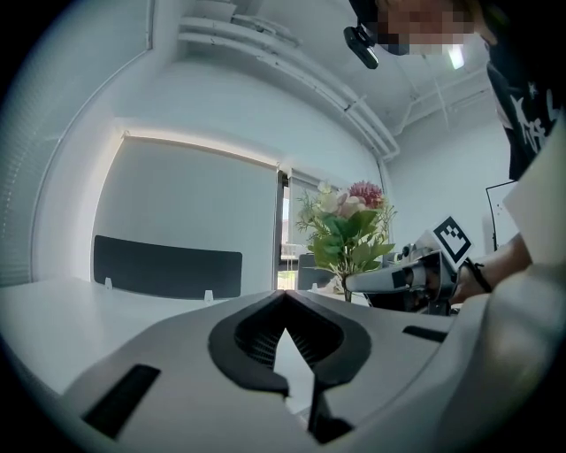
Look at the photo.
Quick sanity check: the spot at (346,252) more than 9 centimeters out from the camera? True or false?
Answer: True.
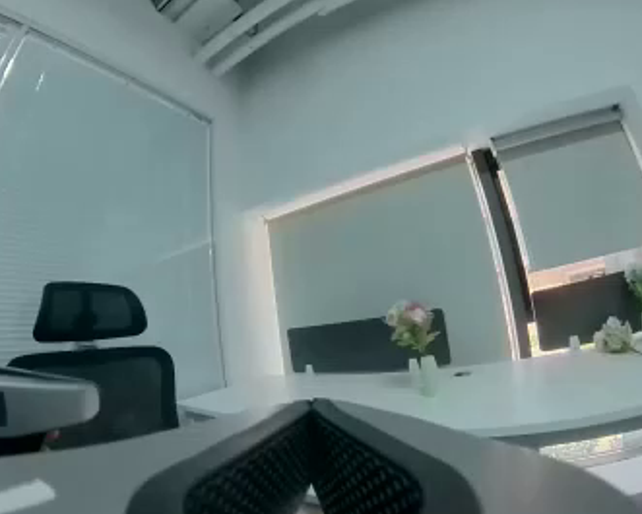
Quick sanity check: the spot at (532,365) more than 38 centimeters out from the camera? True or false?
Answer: True.
